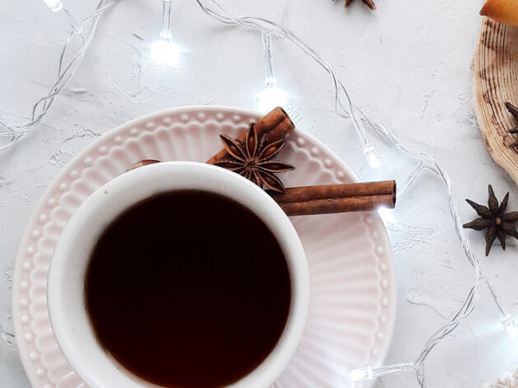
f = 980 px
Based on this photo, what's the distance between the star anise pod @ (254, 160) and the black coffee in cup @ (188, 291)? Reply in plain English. About 5.3 centimeters apart.
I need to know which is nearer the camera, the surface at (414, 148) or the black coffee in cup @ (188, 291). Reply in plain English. The black coffee in cup @ (188, 291), it seems.
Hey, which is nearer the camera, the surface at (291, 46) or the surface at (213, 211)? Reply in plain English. The surface at (213, 211) is nearer.
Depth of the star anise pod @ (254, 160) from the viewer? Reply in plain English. 36.0 centimeters or so.
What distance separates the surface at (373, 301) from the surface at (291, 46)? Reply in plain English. Roughly 11.7 centimeters in a straight line.
